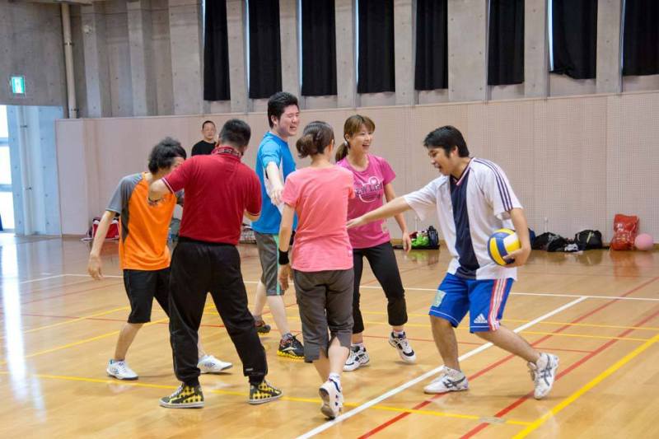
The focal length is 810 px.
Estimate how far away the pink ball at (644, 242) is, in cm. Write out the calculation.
Opposite edges: (634, 241), (653, 241)
Actual size ≈ 31.7 cm
Apparent size = 653 - 634 = 19 px
Distance from the camera = focal length × actual size / apparent size = 810 × 31.7 / 19 = 1351.4 cm
